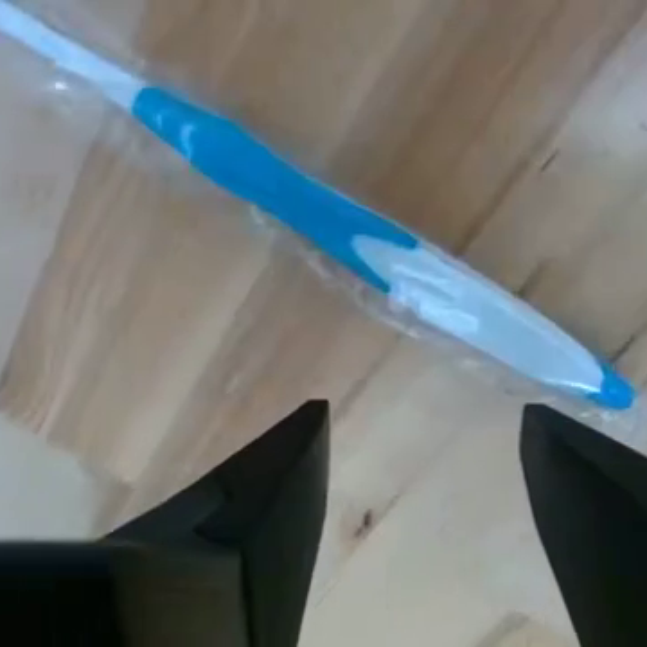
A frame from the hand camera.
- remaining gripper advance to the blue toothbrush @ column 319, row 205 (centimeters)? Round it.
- 2 centimeters
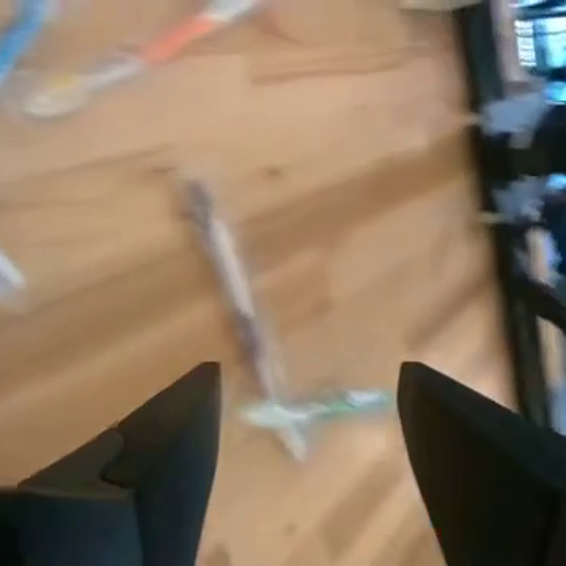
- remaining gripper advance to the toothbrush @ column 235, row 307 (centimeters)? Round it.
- 18 centimeters
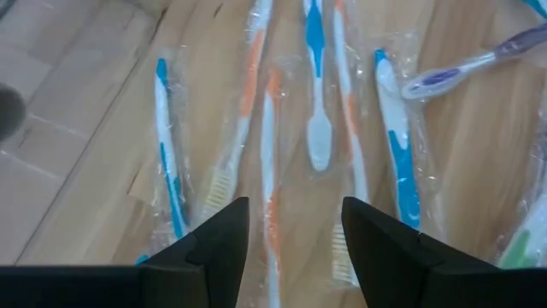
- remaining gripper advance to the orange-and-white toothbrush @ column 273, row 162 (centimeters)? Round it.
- 6 centimeters
